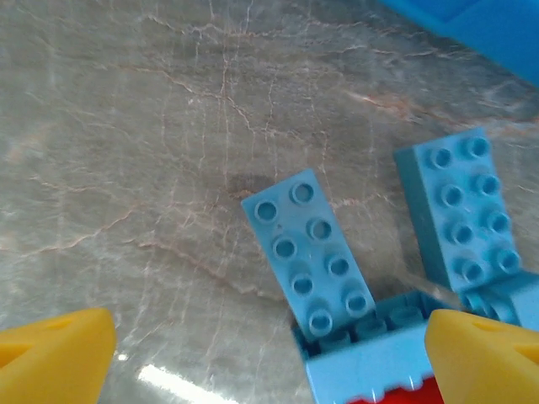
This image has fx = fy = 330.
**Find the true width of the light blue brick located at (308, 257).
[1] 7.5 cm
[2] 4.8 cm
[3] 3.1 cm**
[3]

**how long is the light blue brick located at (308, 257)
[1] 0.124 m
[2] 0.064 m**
[2]

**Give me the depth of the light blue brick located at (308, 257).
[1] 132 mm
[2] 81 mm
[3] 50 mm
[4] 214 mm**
[1]

